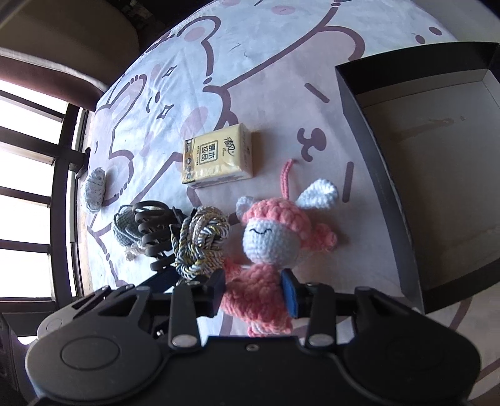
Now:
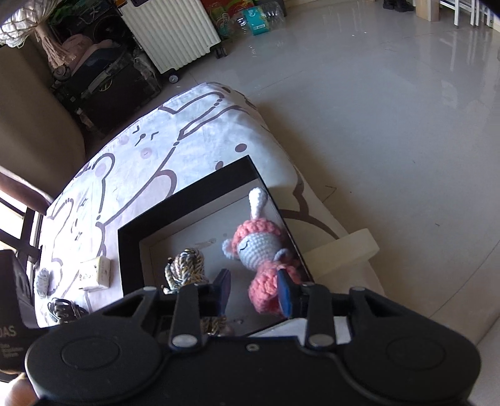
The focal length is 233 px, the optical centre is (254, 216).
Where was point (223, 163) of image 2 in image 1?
[425, 39]
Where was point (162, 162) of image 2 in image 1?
[323, 18]
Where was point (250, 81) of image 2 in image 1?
out of view
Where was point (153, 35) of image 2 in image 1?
out of view
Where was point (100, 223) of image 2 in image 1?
[213, 86]
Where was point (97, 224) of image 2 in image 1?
[207, 88]
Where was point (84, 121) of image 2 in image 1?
[139, 12]
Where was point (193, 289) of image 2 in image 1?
on the gripper
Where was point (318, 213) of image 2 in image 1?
out of view
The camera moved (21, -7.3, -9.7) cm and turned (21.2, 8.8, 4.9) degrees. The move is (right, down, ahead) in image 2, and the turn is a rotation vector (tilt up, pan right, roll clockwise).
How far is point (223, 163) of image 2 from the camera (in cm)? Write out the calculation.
In image 1: (425, 39)
Lens distortion: too large to triangulate
Depth by eye ≈ 36.0 cm
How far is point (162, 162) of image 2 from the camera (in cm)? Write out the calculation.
In image 1: (323, 18)
Lens distortion: too large to triangulate
Depth by eye ≈ 41.5 cm
